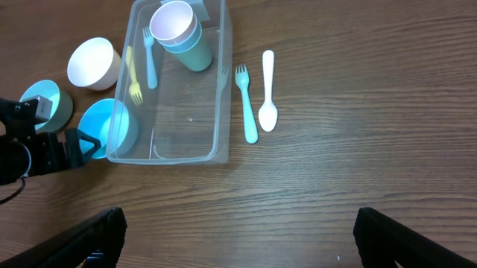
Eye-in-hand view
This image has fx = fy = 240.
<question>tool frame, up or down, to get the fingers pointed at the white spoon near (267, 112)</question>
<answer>down</answer>
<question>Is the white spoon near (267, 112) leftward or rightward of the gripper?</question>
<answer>right</answer>
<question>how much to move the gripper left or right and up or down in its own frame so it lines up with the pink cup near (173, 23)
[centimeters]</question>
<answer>left: 10.6 centimeters; up: 7.1 centimeters</answer>
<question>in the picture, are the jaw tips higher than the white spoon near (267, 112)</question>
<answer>no</answer>
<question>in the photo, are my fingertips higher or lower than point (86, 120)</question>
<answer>lower</answer>
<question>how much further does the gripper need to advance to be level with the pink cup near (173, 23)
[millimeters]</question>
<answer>361 millimeters</answer>
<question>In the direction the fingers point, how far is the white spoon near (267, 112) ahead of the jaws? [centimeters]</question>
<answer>33.1 centimeters</answer>
